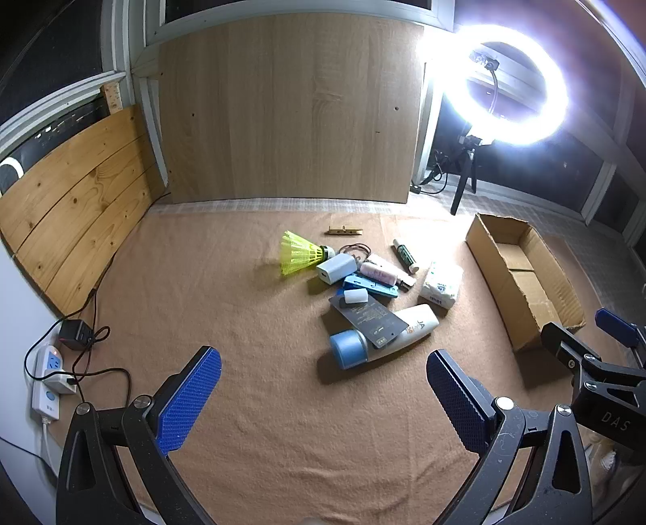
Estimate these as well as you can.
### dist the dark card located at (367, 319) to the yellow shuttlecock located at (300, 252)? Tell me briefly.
approx 125 millimeters

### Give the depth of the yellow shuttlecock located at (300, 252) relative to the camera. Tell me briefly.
335 millimeters or so.

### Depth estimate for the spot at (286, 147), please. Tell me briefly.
The spot at (286, 147) sits about 437 millimeters away.

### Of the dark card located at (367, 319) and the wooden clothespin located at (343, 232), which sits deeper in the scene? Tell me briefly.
My answer is the wooden clothespin.

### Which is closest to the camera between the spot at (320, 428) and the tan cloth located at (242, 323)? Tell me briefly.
I'd say the spot at (320, 428).

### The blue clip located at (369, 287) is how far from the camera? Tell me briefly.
Its depth is about 333 millimeters.

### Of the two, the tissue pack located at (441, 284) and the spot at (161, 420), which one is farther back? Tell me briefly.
It would be the tissue pack located at (441, 284).

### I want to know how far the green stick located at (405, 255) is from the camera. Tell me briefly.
391 millimeters or so.

